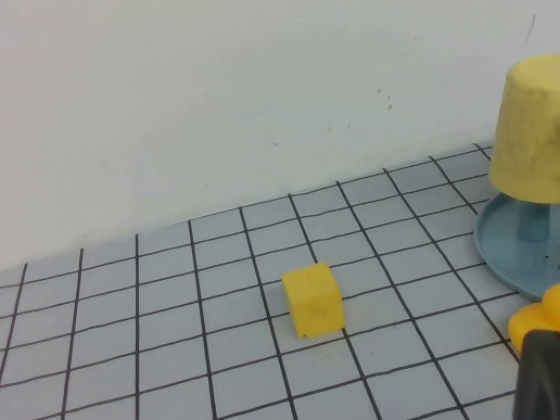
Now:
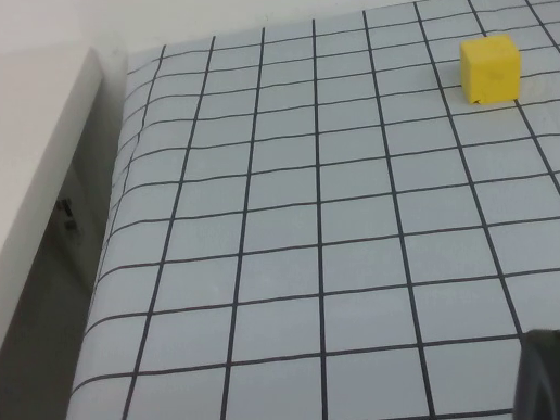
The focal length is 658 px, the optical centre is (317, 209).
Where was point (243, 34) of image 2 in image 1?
[59, 258]
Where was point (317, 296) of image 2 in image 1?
out of view
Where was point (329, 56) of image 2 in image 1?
[152, 283]
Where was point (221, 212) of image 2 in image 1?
out of view
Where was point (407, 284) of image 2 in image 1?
out of view
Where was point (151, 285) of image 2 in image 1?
out of view
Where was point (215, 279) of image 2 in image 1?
out of view
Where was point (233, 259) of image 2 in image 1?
out of view
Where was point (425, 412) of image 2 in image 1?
out of view
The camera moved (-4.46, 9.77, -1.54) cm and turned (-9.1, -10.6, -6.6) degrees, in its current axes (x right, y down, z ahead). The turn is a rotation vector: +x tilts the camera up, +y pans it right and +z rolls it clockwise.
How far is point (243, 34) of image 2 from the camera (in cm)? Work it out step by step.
Match in image 1: (59, 258)
Lens distortion: small
Corrected for the turn = (59, 258) rotated by (9.1, 10.6, 6.6) degrees = (193, 132)
Parallax in y = 132 - 34 = 98 px
Pixels from centre = 132 - 209 = -77 px
Depth = (focal length * move down - pixels from centre * move ahead) / parallax = (658 * 9.77 - (-77) * (-1.54)) / 98 = (6428.66 - 118.58) / 98 = 6310.08 / 98 = 64.4 cm
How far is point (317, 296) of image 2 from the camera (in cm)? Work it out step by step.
Match in image 1: out of view, so can't triangulate
Estimated depth ~ 36.4 cm
